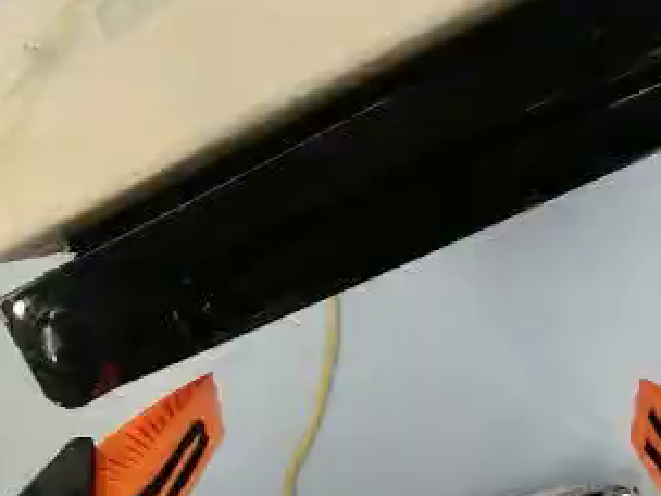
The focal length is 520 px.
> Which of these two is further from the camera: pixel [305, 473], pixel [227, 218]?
pixel [305, 473]
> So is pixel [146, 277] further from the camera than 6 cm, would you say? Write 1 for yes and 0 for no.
1
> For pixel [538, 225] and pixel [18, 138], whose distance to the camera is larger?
pixel [538, 225]
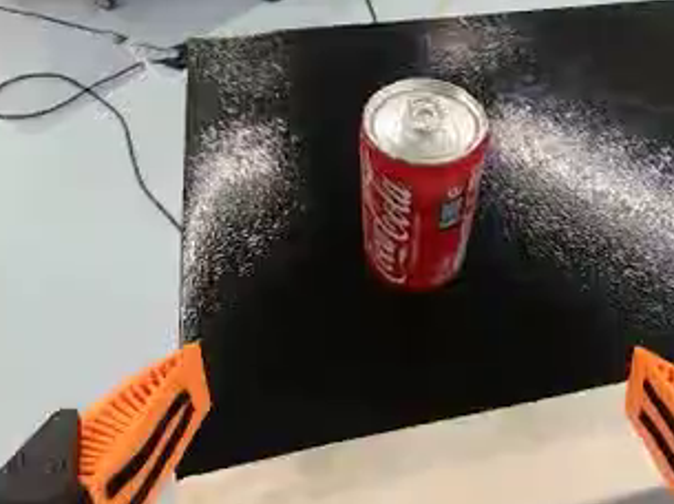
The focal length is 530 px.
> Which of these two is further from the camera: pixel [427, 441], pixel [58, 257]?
pixel [58, 257]
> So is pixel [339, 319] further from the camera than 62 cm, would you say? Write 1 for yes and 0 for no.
0
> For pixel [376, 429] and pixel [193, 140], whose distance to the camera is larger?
pixel [193, 140]
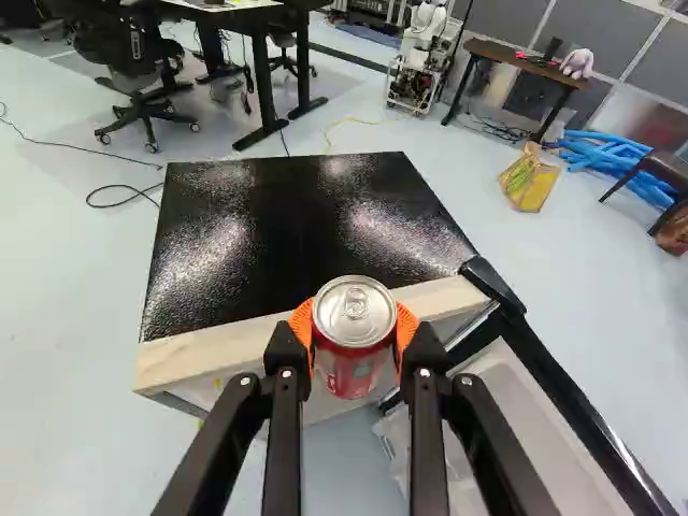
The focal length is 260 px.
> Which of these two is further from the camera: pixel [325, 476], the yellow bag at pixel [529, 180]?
the yellow bag at pixel [529, 180]
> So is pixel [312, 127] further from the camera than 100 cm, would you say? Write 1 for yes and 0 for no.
1
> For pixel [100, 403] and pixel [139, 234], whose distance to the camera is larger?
pixel [139, 234]
